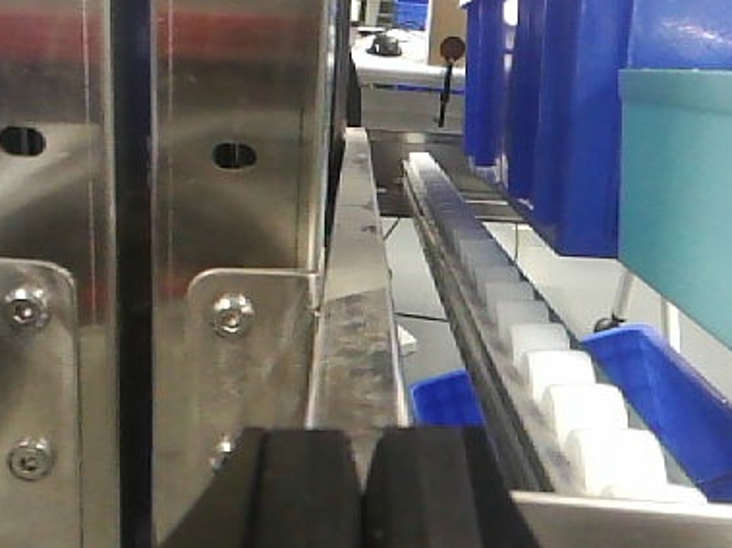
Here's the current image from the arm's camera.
distance from camera to the surface at (505, 332)?

About 0.399 m.

The surface at (82, 411) or the surface at (576, 356): which one is farther away from the camera?

The surface at (576, 356).

Find the depth of the surface at (186, 541).

About 0.090 m.

Where along the depth axis is the surface at (352, 494), counting from the camera?

About 0.099 m.

In this picture, how far from the camera is the surface at (184, 41)?

About 0.254 m.

Could you check if the surface at (383, 288) is closer to the camera than 0.5 m? Answer yes or no.

Yes.

